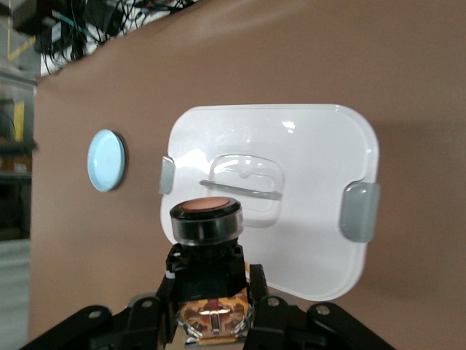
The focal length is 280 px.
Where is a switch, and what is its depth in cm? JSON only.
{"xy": [205, 219], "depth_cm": 12.6}
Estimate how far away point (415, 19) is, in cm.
41.6
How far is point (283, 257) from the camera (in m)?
0.36
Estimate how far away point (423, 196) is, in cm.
40.1
